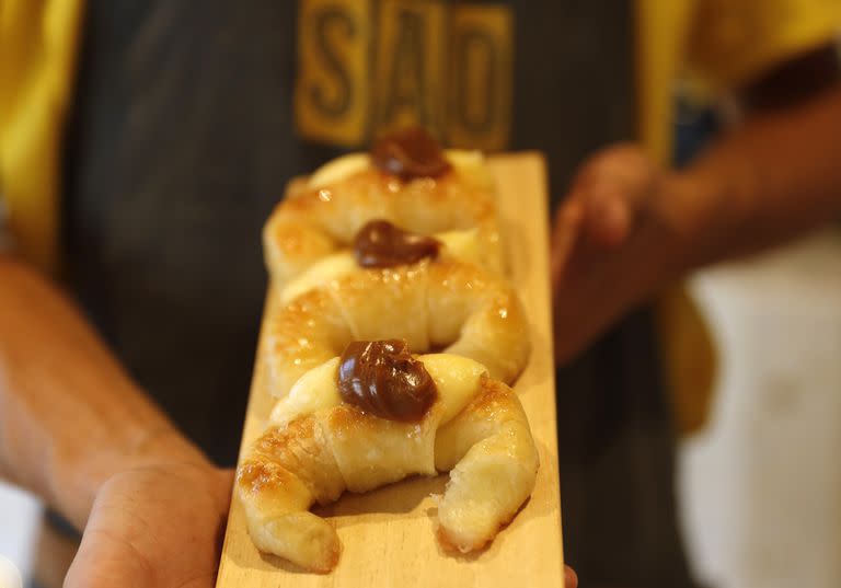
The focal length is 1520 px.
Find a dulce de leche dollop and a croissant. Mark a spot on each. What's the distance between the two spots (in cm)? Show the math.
Dulce de leche dollop: at (386, 380), depth ≈ 54.8 cm
Croissant: at (386, 456), depth ≈ 55.6 cm
Difference in the image plane ≈ 2.8 cm
Depth difference = 55.6 − 54.8 = 0.8 cm
Distance = √(difference in the image plane² + depth difference²) = √(2.8² + 0.8²) = 2.9 cm
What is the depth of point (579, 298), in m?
0.78
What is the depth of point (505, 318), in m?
0.60
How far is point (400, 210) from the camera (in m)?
0.65
